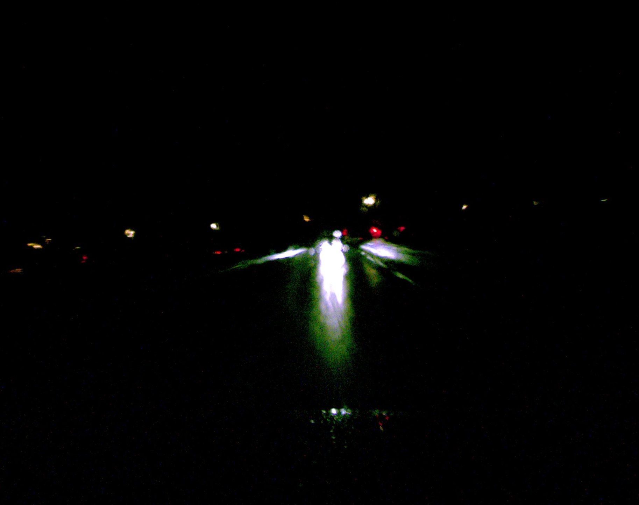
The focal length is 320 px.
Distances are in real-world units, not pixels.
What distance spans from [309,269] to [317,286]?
6331 millimetres

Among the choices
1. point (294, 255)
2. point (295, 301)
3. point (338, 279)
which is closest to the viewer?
point (295, 301)

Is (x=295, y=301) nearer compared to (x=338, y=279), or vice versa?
(x=295, y=301)

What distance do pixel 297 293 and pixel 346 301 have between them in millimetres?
1893

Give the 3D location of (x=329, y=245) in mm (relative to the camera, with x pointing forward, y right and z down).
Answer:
(48326, 1524, -1008)

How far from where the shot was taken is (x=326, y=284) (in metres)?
12.3

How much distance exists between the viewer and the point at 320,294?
10.2m

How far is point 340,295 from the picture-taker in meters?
9.97

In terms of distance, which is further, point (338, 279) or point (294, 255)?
point (294, 255)

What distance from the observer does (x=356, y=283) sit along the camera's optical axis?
12.6 m

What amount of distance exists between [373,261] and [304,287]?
1226 cm

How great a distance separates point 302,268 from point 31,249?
58.3m

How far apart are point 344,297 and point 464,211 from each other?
82046mm

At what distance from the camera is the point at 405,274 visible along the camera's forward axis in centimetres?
1362

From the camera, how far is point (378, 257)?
24.0 meters

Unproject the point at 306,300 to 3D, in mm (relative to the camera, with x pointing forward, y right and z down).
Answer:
(9163, -375, 1380)

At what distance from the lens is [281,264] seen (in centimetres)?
2252

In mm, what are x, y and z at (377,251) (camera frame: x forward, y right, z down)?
(23864, 4237, -68)

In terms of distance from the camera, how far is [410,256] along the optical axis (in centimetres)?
1300

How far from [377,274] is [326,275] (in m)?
2.43

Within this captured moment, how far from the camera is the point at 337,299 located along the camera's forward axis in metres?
9.31

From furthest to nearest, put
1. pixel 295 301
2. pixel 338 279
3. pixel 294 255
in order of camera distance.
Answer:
pixel 294 255 > pixel 338 279 > pixel 295 301
